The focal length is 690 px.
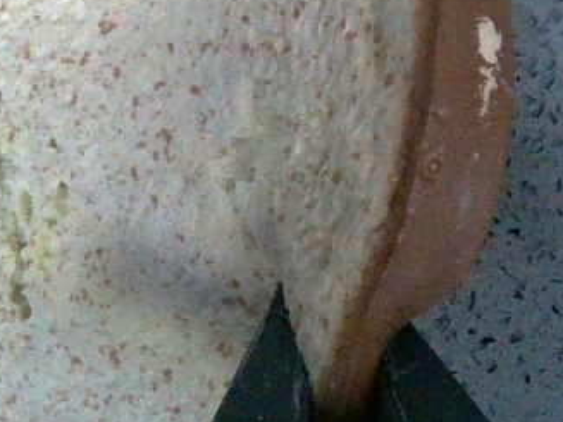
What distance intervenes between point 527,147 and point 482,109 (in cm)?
5.0

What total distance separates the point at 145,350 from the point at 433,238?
65mm

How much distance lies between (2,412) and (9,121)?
6.4cm

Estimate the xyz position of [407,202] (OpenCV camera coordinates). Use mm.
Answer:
(13, -1, 73)

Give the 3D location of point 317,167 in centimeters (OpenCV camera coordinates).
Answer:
(0.5, -0.6, 8.7)

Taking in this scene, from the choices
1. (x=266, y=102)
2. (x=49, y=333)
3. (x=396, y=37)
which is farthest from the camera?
(x=49, y=333)

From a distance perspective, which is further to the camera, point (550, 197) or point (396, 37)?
point (550, 197)

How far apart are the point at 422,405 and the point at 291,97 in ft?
0.148

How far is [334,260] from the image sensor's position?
0.080 m

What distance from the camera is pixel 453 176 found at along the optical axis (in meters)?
0.075

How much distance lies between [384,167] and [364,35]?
0.018m

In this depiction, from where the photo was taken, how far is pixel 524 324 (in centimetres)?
12.0

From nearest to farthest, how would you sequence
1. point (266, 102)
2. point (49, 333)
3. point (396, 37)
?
point (396, 37) → point (266, 102) → point (49, 333)

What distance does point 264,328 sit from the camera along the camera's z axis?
8.7 centimetres

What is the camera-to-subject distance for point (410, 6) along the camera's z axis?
7.4 centimetres

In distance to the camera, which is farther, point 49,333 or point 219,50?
point 49,333

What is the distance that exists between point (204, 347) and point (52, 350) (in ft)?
0.140

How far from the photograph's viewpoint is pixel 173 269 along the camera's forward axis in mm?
119

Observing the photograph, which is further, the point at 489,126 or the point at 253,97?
the point at 253,97

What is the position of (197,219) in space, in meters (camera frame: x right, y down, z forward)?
(-0.014, 0.001, 0.115)

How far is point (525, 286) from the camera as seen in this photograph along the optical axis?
120 millimetres

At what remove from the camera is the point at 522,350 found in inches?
4.73

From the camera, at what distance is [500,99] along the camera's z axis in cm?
7.8
